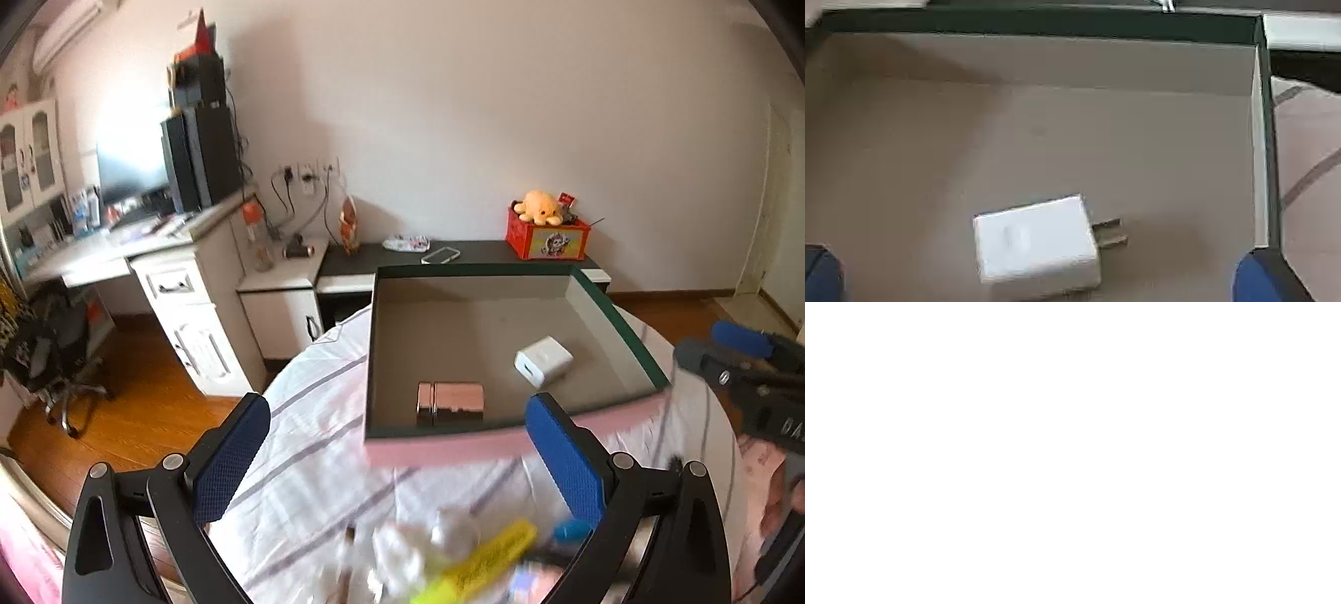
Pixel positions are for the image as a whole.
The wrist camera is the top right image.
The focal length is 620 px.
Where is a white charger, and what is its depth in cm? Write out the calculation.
Position in the image: (1039, 249)
Edges: (1042, 202), (1061, 296)
Span in pixels = sqrt((1061 - 1042)**2 + (296 - 202)**2) = 96 px
Physical span ~ 4.3 cm
Distance = focal length * physical span / span in pixels = 620 * 4.3 / 96 = 27.8 cm
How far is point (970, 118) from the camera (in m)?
0.367
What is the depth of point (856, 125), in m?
0.373
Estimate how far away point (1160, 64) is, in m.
0.352
